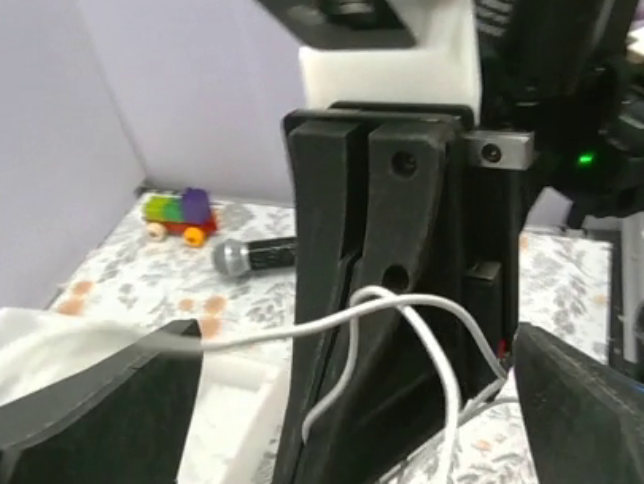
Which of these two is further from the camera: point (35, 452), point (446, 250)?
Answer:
Point (446, 250)
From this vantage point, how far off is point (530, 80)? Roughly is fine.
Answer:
23 cm
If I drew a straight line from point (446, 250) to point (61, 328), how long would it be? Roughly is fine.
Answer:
66 cm
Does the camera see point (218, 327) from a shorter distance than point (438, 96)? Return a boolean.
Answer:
False
